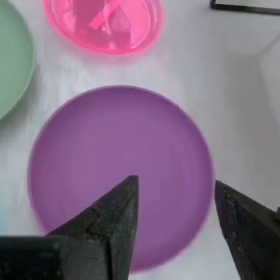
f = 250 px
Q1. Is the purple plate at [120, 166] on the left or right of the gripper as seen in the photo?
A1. left

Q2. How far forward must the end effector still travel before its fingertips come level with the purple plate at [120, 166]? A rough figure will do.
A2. 16 centimetres

